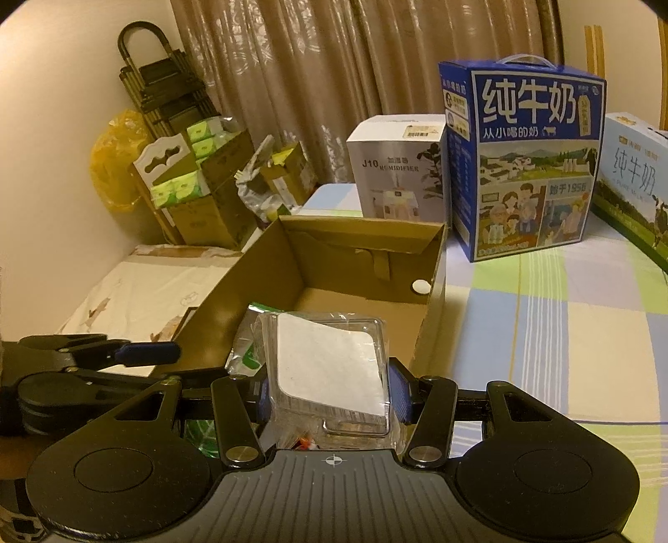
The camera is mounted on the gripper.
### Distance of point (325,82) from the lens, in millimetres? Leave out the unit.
1245

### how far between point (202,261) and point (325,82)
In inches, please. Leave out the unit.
39.0

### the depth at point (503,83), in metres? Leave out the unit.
0.248

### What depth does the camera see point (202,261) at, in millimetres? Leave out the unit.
1120

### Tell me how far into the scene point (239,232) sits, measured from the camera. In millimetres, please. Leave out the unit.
1180

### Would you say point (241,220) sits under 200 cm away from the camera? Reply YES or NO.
YES

